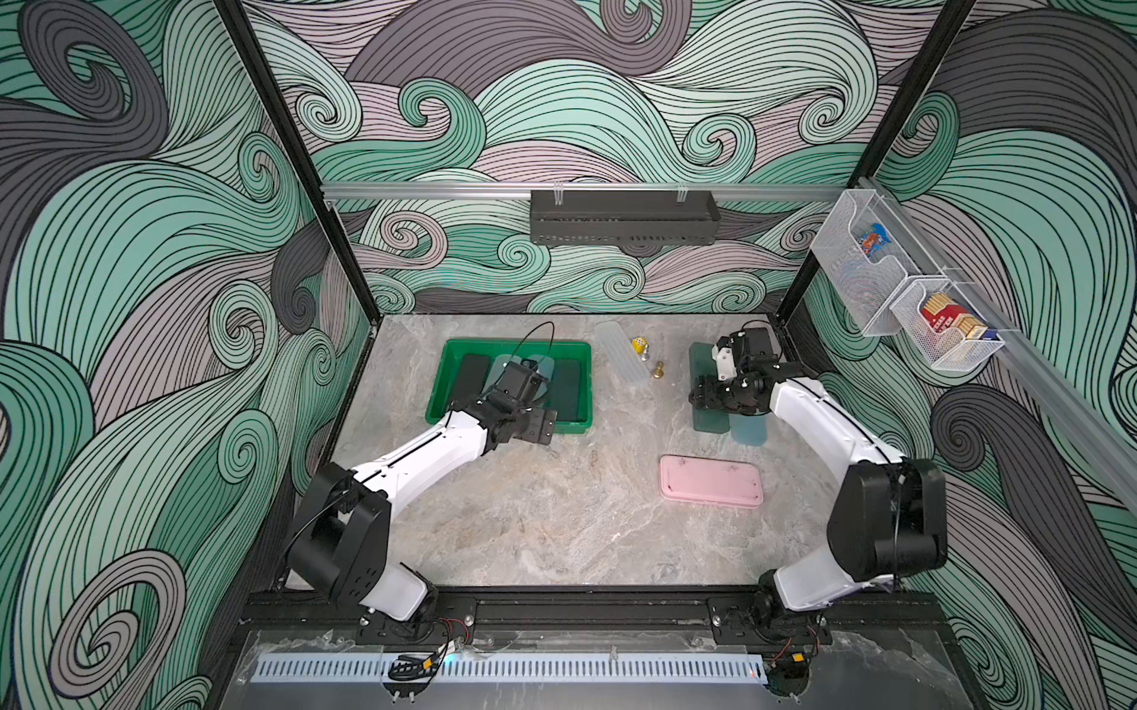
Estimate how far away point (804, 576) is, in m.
0.59
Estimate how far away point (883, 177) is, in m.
0.90
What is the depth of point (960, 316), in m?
0.65
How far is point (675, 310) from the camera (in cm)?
126.8
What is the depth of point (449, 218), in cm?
105.3
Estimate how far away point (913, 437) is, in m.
0.83
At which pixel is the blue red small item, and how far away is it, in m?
(877, 237), 0.844 m
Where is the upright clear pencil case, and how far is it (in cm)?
(620, 350), 113.6 cm
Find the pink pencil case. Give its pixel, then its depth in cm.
(684, 478), 89.7 cm
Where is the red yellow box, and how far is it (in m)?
(941, 312), 0.674 m
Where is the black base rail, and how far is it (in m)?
(857, 617), 0.765 m
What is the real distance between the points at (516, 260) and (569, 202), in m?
0.24
